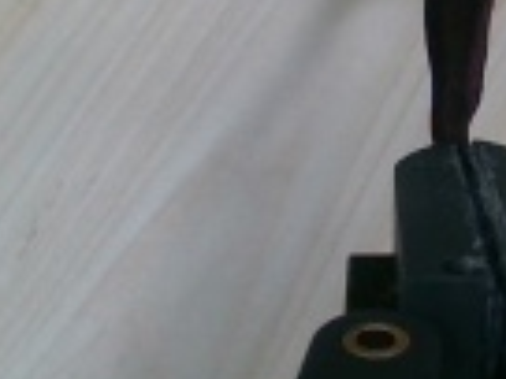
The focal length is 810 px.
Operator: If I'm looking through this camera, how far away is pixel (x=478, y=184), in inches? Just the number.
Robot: 4.2
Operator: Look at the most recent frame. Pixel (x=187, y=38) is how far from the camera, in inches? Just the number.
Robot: 8.4
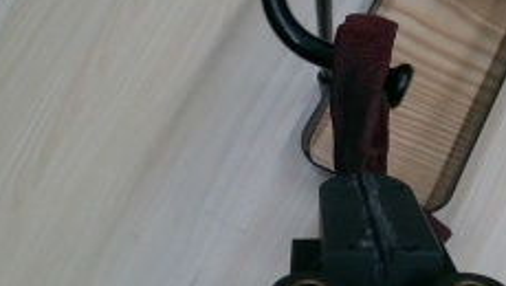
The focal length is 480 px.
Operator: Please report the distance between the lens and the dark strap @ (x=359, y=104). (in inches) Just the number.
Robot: 5.1
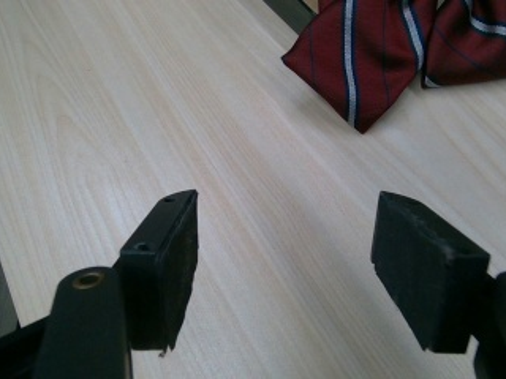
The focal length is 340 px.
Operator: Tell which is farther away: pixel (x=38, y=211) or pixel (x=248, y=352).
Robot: pixel (x=38, y=211)
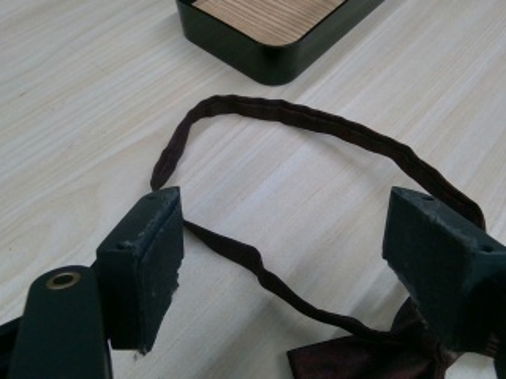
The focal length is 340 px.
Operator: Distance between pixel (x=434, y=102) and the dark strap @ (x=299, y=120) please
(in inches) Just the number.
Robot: 3.5
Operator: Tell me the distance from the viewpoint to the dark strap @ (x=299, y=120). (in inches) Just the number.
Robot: 7.9
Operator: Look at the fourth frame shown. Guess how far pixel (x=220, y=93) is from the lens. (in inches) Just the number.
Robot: 8.5
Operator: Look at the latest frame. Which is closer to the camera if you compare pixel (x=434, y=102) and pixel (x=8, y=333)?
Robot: pixel (x=8, y=333)
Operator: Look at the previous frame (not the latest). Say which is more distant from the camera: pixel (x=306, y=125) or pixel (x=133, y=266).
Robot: pixel (x=306, y=125)
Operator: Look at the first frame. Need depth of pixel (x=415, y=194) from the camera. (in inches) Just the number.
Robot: 4.1
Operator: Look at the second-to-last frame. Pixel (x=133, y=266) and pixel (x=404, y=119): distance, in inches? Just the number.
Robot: 6.7
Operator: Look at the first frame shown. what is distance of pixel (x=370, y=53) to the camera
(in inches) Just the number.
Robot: 8.0
